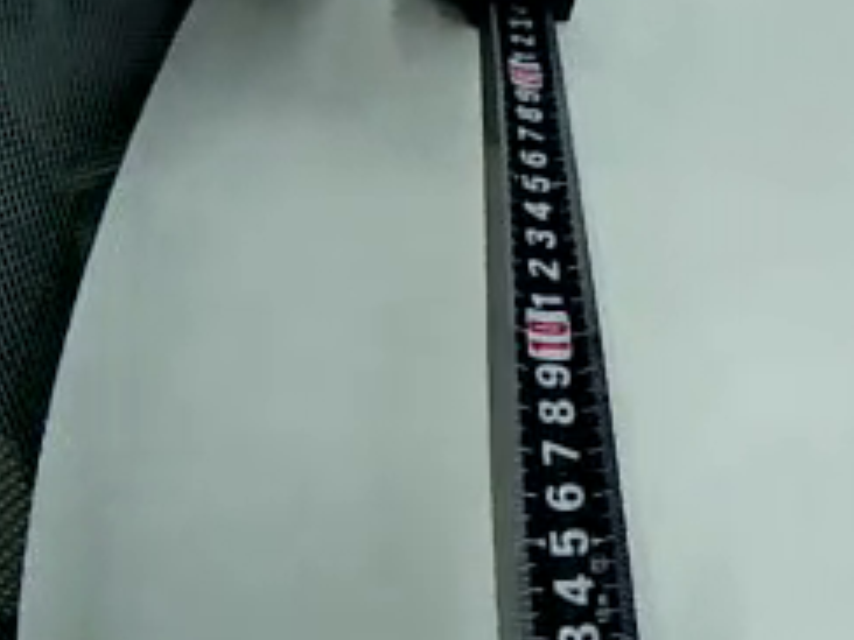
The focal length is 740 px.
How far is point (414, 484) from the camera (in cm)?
16.7
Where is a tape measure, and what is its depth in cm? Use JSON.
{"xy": [565, 554], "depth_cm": 14.5}
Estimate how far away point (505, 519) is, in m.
0.158
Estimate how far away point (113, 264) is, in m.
0.201
